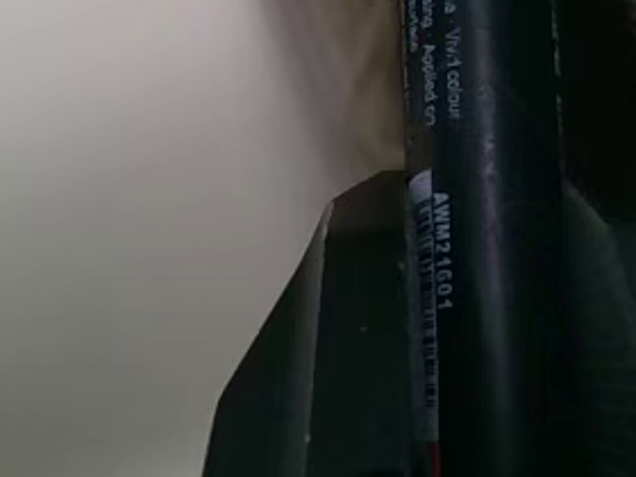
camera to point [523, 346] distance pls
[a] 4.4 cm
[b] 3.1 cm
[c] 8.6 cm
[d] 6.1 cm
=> [c]
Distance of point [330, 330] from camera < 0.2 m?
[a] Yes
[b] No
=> [a]
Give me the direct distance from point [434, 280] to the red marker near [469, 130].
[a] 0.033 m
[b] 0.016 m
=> [b]
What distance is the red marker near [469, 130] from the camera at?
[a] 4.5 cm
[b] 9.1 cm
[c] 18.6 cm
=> [b]
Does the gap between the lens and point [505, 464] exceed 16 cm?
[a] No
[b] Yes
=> [a]
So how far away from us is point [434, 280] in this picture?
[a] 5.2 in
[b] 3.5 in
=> [b]
